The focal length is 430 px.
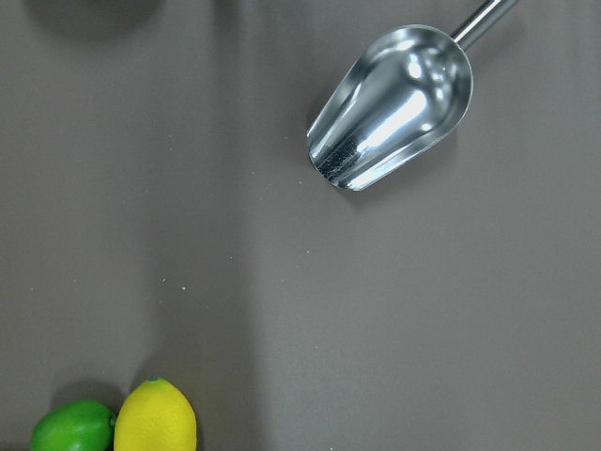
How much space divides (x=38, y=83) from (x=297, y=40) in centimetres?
23.9

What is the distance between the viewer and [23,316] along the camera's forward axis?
39.9cm

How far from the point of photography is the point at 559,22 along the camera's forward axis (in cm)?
38.3

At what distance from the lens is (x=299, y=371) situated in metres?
0.394

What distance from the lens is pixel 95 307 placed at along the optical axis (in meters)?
0.397

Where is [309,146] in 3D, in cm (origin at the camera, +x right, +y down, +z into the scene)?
(0.7, -6.8, 37.7)

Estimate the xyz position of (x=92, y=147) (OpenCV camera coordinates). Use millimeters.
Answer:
(-190, -70, 395)

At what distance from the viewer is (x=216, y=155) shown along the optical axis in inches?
15.46

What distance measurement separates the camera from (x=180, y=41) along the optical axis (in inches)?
15.45

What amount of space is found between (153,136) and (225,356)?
0.210 m

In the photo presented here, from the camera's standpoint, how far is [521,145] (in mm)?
385

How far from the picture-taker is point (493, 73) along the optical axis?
385 mm

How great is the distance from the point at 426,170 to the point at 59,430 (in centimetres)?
37.8

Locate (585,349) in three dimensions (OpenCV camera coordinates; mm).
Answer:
(254, 112, 387)

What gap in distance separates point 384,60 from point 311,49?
0.071 m

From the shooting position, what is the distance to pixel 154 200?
0.395 metres

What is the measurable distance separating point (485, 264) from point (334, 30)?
249 mm

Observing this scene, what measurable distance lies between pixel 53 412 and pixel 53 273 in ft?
0.391
